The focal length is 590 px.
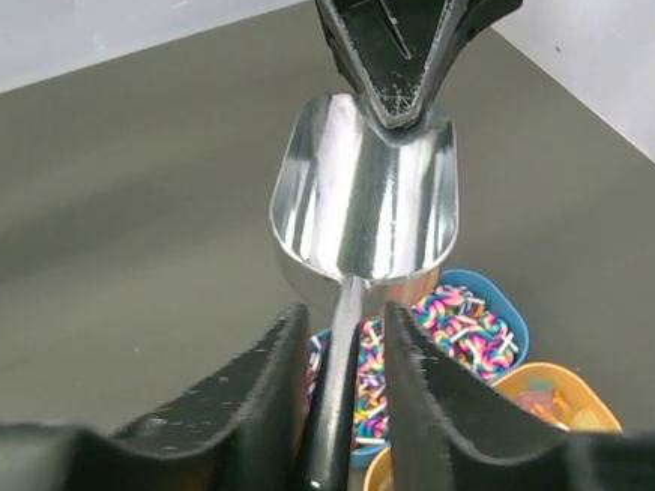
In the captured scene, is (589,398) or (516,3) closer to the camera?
(516,3)

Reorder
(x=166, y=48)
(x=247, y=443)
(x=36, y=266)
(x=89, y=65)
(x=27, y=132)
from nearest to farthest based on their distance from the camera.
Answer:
(x=247, y=443), (x=36, y=266), (x=27, y=132), (x=166, y=48), (x=89, y=65)

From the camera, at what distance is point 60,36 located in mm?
770

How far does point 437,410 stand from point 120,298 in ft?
1.633

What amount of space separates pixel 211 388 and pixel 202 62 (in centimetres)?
70.5

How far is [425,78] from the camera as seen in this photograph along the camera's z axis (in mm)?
237

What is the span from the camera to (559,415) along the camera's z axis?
44.3cm

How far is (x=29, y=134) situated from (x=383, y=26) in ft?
1.794

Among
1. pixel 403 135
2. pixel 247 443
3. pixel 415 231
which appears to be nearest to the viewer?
pixel 247 443

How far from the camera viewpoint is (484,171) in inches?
24.39

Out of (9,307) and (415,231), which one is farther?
(9,307)

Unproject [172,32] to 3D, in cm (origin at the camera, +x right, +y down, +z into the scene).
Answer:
(-21.8, -30.1, 83.4)

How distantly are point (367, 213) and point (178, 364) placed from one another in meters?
0.352

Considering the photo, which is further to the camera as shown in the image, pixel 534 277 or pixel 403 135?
pixel 534 277

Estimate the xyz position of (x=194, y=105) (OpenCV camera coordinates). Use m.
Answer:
(-0.154, -0.162, 0.690)

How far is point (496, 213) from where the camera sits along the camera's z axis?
584 millimetres

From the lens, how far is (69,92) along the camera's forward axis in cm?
70.9

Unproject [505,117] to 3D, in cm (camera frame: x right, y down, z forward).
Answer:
(20.6, -14.8, 66.8)

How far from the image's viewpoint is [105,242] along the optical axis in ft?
1.886

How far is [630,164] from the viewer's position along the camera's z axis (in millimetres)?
621

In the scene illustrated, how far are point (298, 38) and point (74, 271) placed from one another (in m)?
0.410

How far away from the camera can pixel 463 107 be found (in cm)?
68.0

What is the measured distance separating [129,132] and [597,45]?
530 millimetres
